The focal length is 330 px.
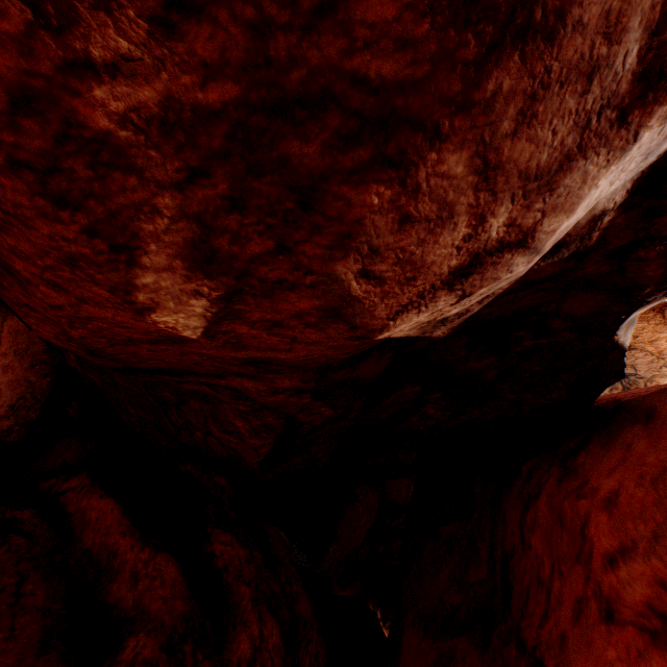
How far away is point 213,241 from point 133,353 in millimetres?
2120

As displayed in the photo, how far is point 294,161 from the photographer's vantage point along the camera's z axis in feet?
6.35

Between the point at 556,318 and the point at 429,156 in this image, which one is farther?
the point at 556,318

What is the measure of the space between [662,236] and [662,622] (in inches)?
147

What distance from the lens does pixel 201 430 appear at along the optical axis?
211 inches

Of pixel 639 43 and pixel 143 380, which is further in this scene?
pixel 143 380

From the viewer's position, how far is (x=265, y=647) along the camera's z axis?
167 inches

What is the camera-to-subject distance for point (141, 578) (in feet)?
13.6

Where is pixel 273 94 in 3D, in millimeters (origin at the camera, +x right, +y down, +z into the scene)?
(-306, -1220, 1701)

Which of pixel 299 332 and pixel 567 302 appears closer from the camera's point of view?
pixel 299 332

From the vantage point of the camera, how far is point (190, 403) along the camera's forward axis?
5.12 meters

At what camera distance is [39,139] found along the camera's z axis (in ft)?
5.46

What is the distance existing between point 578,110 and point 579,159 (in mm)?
376

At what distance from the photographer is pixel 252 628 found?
14.1ft

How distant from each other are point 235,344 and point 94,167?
1.81 meters

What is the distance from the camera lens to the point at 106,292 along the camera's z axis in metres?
2.33

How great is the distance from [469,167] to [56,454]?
8164 millimetres

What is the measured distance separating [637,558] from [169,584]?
17.2 ft

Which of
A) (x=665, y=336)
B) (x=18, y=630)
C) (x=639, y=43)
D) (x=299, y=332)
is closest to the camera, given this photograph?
(x=639, y=43)

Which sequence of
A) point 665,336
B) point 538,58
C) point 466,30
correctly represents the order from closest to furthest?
point 466,30, point 538,58, point 665,336

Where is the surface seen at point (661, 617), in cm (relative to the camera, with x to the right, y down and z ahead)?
(288, 250, 293)

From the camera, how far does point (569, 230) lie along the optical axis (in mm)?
3369

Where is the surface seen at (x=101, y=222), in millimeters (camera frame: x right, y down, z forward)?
(-1387, -664, 1995)
